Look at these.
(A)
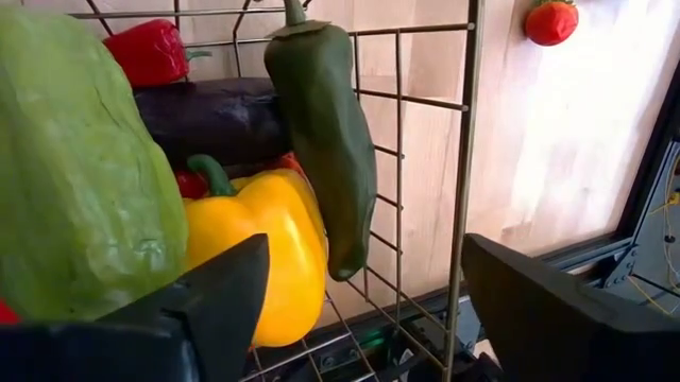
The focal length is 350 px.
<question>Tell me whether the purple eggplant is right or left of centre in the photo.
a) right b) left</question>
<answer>b</answer>
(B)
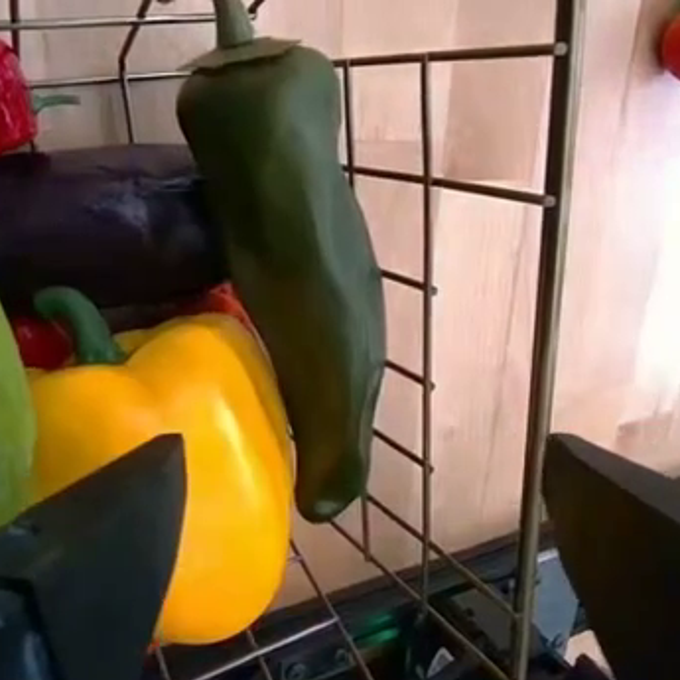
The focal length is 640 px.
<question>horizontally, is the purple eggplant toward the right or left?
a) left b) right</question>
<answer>a</answer>
